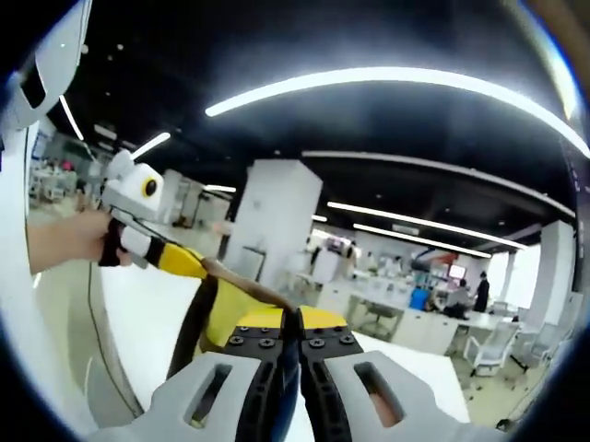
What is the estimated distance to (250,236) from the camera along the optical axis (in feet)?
11.102

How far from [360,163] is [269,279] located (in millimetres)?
2458

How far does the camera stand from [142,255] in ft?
0.502

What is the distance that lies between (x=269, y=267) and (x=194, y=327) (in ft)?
10.186

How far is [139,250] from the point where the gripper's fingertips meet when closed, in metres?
0.167

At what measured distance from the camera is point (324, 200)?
5272 millimetres

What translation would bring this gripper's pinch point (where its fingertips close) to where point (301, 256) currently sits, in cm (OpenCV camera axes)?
(14.2, 48.1, 281.4)

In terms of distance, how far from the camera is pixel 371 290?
7.559 ft

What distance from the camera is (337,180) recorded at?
3982mm

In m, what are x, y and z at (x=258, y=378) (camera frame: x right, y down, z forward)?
(-0.011, 0.051, 0.047)

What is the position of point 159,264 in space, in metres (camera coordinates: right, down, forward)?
(-0.128, 0.043, 0.157)

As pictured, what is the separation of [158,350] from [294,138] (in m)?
3.114

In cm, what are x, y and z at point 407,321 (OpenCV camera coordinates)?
(142.7, 124.0, 186.4)

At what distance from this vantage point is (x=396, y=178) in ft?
9.887

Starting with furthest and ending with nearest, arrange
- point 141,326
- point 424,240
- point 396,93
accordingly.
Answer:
point 424,240, point 396,93, point 141,326

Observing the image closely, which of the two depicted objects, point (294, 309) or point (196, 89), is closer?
point (294, 309)

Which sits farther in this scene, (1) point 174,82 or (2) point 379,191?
(2) point 379,191

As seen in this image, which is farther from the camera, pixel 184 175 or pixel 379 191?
pixel 184 175

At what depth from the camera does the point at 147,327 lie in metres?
0.507

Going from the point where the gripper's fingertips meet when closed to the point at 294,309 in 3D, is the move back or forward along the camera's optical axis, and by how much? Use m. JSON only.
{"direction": "back", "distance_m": 0.021}

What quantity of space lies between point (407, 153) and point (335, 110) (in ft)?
3.987

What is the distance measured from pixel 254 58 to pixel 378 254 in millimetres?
5810

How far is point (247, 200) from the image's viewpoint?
3.715m

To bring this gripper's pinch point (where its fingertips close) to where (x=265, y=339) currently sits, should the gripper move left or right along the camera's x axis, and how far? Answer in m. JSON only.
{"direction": "left", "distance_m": 0.022}

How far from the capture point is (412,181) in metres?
2.909

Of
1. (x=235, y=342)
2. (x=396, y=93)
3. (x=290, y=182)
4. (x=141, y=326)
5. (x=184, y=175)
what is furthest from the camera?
(x=184, y=175)

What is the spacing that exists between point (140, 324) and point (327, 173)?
377.9 centimetres
